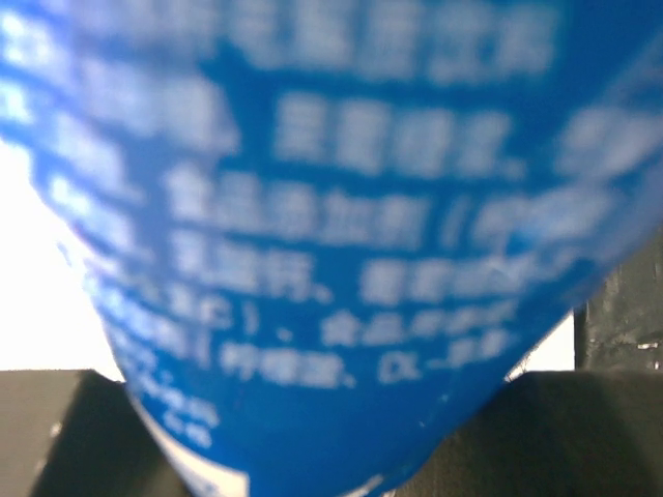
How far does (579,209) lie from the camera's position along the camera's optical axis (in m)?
0.04

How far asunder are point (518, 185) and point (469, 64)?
1.3 centimetres

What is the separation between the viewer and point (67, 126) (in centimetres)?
4.1

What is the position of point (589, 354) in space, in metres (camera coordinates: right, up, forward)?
(0.153, -0.059, 0.231)

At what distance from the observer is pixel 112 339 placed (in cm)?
5.5

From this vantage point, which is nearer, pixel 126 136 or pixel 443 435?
pixel 126 136

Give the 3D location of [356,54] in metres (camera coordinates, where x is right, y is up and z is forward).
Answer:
(0.003, 0.018, 0.036)

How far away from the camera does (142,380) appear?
5.6 centimetres

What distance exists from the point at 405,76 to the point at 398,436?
47 mm

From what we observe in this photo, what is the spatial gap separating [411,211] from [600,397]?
0.03 metres

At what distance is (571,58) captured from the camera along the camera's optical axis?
0.04 meters

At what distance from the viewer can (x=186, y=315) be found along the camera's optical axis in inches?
1.88

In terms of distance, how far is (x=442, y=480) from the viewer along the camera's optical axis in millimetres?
63

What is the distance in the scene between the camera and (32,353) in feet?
0.80

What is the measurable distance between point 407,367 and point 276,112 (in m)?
0.03

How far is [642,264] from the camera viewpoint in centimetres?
23.3

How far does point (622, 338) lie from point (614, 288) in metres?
0.03

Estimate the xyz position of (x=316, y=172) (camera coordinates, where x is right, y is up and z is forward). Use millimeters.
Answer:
(-1, 8, 40)

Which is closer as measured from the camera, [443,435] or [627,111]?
[627,111]
